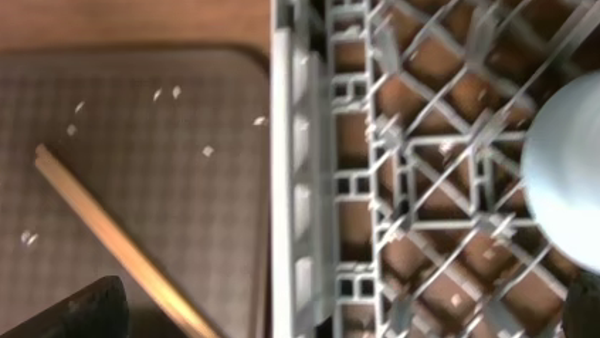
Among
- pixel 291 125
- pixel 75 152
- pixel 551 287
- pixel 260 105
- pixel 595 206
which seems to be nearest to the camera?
pixel 595 206

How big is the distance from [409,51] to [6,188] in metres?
0.339

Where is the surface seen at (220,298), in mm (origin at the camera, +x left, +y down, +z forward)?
(55, 92, 341)

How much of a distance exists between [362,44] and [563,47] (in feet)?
0.434

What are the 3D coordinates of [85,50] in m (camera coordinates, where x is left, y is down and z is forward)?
(0.176, -0.099, 0.396)

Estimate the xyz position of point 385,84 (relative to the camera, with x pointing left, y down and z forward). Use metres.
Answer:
(-0.060, -0.059, 0.317)

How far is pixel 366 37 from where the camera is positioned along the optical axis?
31.5 centimetres

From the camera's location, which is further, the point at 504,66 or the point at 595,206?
the point at 504,66

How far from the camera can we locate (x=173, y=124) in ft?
1.194

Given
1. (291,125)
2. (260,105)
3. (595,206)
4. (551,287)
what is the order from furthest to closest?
(260,105) > (551,287) > (291,125) > (595,206)

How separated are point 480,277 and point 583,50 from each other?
0.164 m

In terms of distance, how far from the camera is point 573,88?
8.85 inches

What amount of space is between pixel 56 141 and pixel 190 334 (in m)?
0.190

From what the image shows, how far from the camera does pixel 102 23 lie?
0.395 metres

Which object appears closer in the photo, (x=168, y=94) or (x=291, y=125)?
(x=291, y=125)

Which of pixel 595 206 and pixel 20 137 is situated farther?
pixel 20 137

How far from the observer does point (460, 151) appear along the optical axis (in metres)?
0.295

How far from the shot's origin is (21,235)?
0.391m

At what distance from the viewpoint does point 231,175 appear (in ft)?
1.139

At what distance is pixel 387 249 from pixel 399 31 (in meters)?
0.153

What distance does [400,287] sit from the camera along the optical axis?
12.01 inches

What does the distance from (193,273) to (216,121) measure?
112 mm

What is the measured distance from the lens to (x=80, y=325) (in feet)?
0.268
